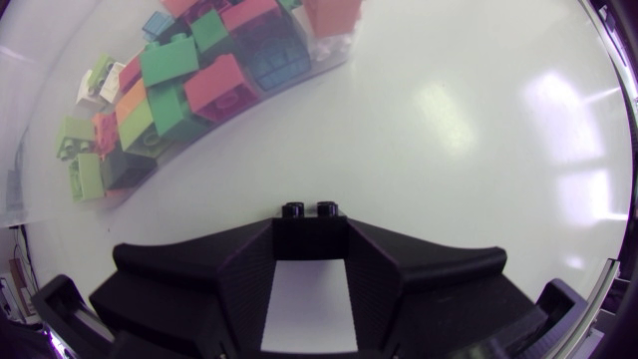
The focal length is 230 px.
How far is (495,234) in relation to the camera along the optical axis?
4.25 inches

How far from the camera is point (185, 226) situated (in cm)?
13.0

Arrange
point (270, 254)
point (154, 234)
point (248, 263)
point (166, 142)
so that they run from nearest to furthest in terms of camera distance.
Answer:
point (248, 263) < point (270, 254) < point (166, 142) < point (154, 234)

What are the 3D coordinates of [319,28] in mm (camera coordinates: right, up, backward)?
(4, 58, -85)

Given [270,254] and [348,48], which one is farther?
[348,48]

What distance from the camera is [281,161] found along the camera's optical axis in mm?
128

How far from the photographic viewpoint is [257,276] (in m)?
0.068

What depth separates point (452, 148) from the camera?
0.387 ft

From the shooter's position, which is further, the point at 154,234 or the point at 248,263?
the point at 154,234

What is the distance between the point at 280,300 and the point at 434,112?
14.9 cm

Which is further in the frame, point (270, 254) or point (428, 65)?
point (428, 65)

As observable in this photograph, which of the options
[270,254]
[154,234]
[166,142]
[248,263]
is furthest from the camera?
[154,234]

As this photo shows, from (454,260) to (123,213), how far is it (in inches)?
8.42

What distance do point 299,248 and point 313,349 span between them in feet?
0.295

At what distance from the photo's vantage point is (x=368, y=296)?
0.198 feet

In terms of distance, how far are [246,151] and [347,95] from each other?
0.224 ft

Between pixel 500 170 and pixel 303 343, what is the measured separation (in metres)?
0.175

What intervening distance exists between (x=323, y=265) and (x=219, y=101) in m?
0.106

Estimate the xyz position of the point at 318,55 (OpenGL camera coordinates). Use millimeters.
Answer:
(5, 55, -107)

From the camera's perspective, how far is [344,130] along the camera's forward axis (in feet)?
0.413

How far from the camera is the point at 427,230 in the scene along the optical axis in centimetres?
11.5

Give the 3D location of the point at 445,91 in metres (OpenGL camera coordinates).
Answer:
(0.087, 0.046, -0.122)

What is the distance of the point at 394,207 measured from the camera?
11.8cm
